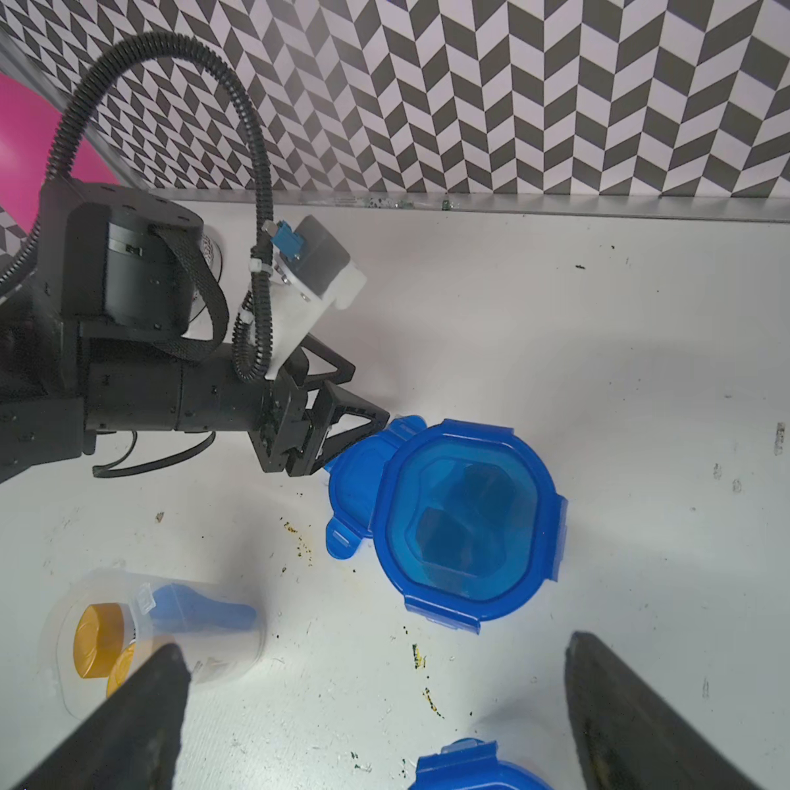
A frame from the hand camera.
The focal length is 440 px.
| remaining stroke from the gripper tips to the blue toothbrush seen at (203,612) (millimeters) | 154 |
| the blue toothbrush seen at (203,612) lateral offset relative to the gripper (millimeters) | left: 105 |
